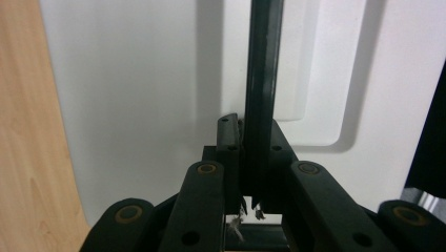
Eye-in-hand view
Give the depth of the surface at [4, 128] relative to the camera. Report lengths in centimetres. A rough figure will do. Somewhere near 28 centimetres.
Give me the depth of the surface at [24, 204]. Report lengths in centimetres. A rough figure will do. Estimated at 32 centimetres.
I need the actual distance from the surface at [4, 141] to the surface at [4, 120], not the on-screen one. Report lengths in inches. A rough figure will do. Around 1 inch, point to point.
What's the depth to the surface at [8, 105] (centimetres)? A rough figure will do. 27 centimetres, roughly.
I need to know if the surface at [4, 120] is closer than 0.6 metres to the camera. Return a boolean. true
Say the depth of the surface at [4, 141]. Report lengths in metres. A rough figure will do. It's roughly 0.28 metres from the lens.
